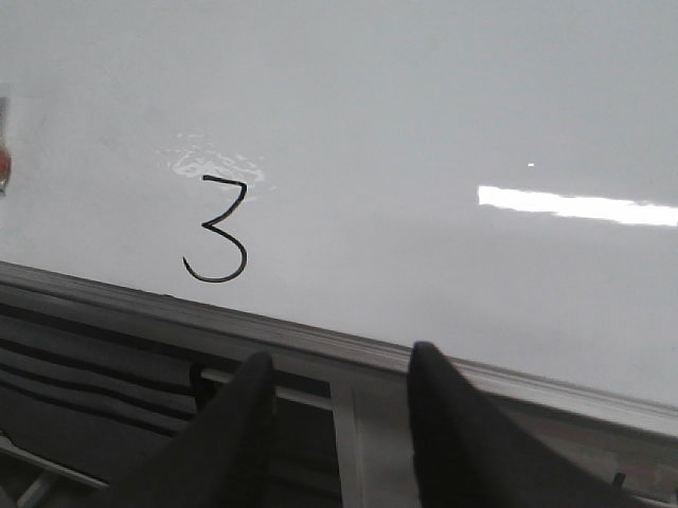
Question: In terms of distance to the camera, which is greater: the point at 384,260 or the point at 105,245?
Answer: point at 105,245

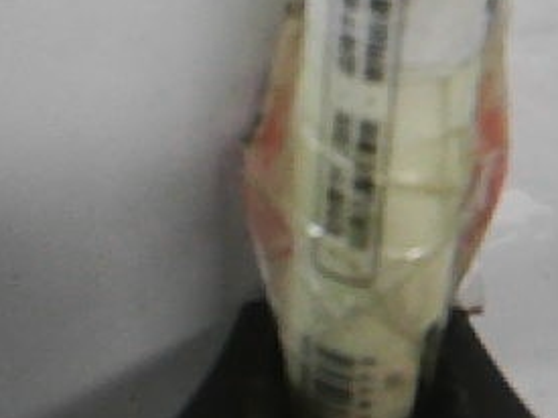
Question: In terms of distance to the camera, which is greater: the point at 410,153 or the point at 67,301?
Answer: point at 67,301

